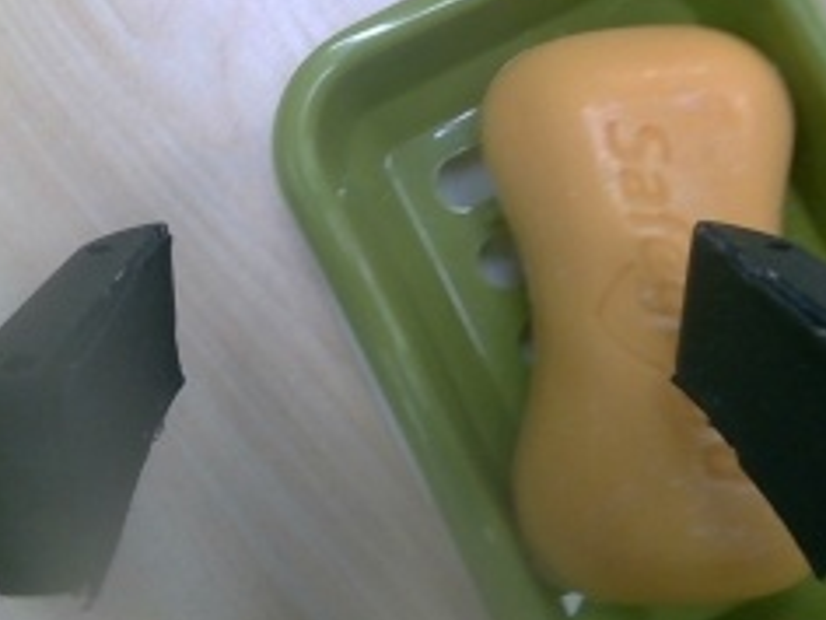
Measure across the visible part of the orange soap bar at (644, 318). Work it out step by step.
Physical span ≈ 9.1 cm
Opposite edges: (635, 30), (653, 601)
Span in pixels = √((653 − 635)² + (601 − 30)²) = 571 px
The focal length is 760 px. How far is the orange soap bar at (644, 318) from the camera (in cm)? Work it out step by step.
Depth = focal length × physical span ÷ span in pixels = 760 × 9.1 ÷ 571 = 12.1 cm
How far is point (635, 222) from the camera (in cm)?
11.9
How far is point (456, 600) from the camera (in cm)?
15.1
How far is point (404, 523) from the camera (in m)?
0.153
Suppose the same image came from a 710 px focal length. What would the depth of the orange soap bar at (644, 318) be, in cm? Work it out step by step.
Depth = focal length × physical span ÷ span in pixels = 710 × 9.1 ÷ 571 = 11.3 cm
